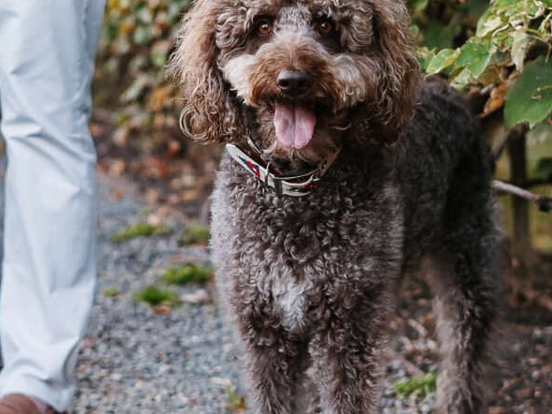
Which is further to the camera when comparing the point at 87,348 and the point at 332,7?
the point at 87,348

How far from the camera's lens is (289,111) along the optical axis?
2315 mm

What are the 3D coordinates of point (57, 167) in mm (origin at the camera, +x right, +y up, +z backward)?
(-585, 107, -3003)

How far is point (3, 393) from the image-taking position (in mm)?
3087

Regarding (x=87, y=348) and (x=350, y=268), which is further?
(x=87, y=348)

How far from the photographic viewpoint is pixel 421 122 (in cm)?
278

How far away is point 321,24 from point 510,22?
0.43 meters

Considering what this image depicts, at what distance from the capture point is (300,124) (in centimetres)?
231

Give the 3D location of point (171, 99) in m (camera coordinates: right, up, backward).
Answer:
(-0.49, 0.50, -5.21)

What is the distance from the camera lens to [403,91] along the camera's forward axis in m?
2.42

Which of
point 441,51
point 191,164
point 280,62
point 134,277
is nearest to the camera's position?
point 280,62

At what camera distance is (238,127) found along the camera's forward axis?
2474mm

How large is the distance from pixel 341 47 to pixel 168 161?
4005mm

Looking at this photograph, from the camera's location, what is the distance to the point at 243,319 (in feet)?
8.35

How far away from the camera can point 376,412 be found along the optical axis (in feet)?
8.45

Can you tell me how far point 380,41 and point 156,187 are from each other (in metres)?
3.82

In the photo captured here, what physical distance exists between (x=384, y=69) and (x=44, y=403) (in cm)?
135

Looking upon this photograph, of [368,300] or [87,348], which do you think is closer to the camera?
[368,300]

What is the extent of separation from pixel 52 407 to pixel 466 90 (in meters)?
1.44

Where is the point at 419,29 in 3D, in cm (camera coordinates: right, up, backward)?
(42, 52, -332)

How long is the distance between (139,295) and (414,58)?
2128mm

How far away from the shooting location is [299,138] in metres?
2.30

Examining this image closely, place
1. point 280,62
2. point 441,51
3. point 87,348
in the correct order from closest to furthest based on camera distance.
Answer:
point 280,62, point 441,51, point 87,348
